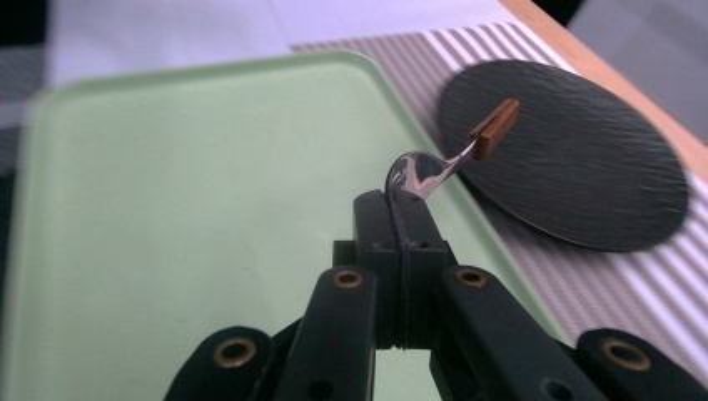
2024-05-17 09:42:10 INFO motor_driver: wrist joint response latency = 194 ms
I'd like the distance from the camera to the surface at x=338, y=97. No need to be exact.

About 32 cm

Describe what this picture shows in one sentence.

A black robotic gripper holds a shiny metal utensil with a brown end above a pale green tray, beside a dark round plate on a striped mat.

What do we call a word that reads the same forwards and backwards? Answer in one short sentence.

It is called a palindrome.

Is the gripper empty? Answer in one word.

No

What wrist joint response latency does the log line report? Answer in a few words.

194 ms

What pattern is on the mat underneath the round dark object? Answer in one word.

Stripes

